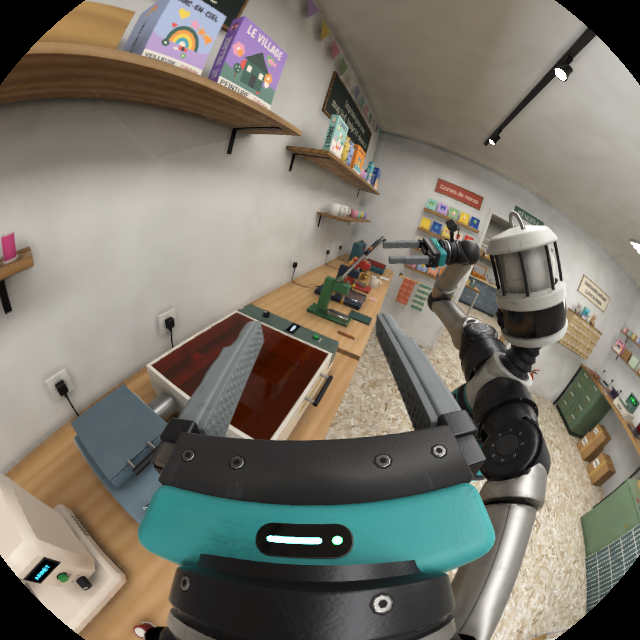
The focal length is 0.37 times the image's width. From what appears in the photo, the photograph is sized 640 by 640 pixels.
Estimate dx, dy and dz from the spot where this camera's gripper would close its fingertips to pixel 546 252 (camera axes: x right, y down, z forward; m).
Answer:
(0.324, -0.102, 0.055)

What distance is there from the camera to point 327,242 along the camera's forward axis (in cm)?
225.9

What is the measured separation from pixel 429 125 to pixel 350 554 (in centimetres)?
282.6

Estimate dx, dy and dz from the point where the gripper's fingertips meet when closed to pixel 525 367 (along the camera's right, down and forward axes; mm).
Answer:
(363, 78, 139)

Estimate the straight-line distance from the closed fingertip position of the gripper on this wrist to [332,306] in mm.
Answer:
1414

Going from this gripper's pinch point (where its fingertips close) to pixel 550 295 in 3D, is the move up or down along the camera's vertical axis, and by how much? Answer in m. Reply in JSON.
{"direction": "up", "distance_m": 0.041}

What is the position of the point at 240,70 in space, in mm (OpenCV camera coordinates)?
(-197, -618, 335)

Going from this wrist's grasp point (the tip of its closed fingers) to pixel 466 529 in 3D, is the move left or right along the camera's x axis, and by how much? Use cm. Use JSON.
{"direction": "right", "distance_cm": 3.0}

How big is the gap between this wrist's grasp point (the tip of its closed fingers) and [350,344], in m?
1.081

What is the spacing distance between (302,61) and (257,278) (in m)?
1.256

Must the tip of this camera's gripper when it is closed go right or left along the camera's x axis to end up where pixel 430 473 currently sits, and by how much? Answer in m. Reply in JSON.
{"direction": "right", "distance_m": 0.027}

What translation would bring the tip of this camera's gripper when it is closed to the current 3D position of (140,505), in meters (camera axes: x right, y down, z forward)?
(-0.356, 0.364, 0.108)

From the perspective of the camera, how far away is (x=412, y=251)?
9.338 ft

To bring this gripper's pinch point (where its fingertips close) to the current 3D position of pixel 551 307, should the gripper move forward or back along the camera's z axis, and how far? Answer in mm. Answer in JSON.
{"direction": "forward", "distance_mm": 69}

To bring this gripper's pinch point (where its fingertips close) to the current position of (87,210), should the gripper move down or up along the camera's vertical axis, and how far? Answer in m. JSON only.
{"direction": "up", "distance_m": 0.278}

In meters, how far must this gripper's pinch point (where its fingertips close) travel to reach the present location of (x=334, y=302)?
1.481

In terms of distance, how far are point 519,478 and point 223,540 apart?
1.050 ft

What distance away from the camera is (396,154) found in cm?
240.6

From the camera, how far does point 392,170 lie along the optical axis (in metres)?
2.516

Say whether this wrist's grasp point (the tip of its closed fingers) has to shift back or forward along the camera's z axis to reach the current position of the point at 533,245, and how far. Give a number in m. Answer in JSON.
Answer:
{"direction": "forward", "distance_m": 0.058}
